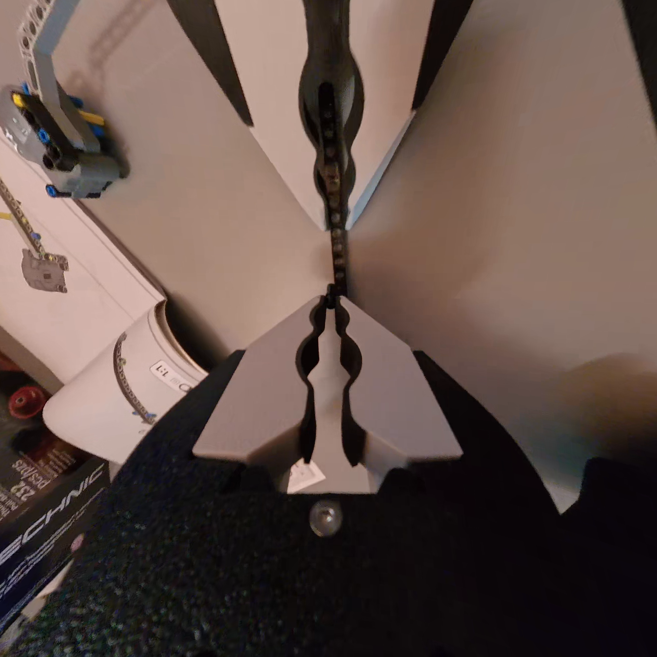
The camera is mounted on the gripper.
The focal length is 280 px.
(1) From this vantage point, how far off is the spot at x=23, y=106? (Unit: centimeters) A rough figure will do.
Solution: 13
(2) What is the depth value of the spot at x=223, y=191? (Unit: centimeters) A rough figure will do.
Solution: 17
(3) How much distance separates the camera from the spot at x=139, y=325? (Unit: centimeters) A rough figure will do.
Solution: 18
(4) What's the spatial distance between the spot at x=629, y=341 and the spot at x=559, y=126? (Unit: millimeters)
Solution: 129
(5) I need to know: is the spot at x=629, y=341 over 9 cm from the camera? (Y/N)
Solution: Y
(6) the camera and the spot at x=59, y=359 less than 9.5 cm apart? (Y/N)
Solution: N
